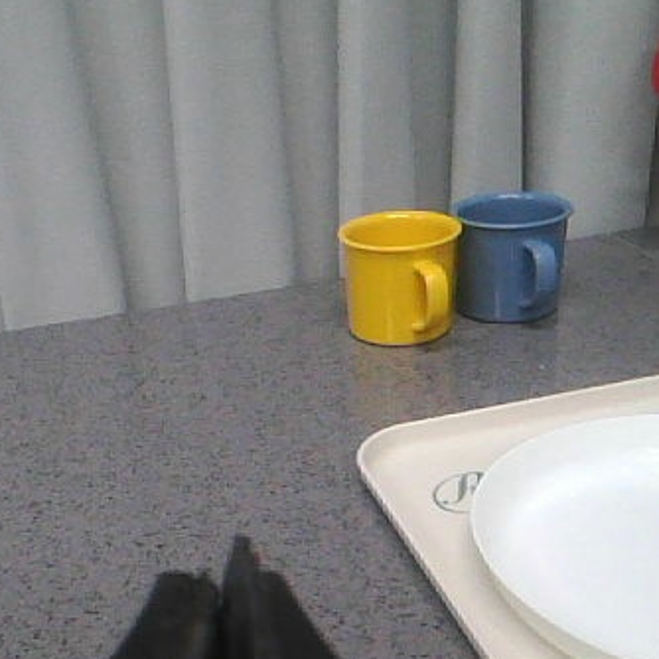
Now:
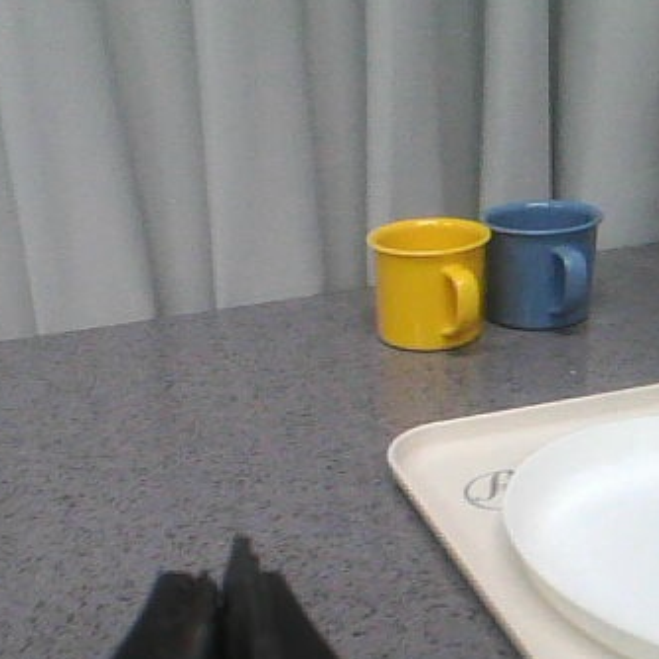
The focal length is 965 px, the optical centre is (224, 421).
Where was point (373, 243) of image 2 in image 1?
[344, 238]
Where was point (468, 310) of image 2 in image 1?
[438, 305]
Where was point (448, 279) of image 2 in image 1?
[419, 274]
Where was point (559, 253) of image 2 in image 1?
[529, 247]
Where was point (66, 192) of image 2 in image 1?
[31, 187]
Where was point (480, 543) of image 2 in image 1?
[448, 550]
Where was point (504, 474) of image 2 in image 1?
[472, 476]
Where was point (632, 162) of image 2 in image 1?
[602, 151]
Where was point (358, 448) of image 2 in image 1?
[327, 449]
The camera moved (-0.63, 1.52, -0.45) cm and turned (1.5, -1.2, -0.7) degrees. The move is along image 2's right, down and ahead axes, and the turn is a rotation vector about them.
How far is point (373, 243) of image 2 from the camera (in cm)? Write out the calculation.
In image 1: (344, 238)
Lens distortion: small
With the camera's turn undone = (344, 238) rotated by (-1.5, 1.2, 0.7) degrees = (366, 265)
Parallax in y = 265 − 243 = 22 px
Pixels from centre = 265 − 421 = -156 px
Depth = (focal length × move down − pixels from centre × move ahead) / parallax = (965 × 1.52 − (-156) × (-0.45)) / 22 = (1466.8 − 70.2) / 22 = 1396.6 / 22 = 63.5 cm
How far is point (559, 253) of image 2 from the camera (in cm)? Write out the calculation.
In image 1: (529, 247)
Lens distortion: small
With the camera's turn undone = (529, 247) rotated by (-1.5, 1.2, 0.7) degrees = (552, 276)
Parallax in y = 276 − 253 = 23 px
Pixels from centre = 276 − 421 = -145 px
Depth = (focal length × move down − pixels from centre × move ahead) / parallax = (965 × 1.52 − (-145) × (-0.45)) / 23 = (1466.8 − 65.25) / 23 = 1401.55 / 23 = 60.9 cm
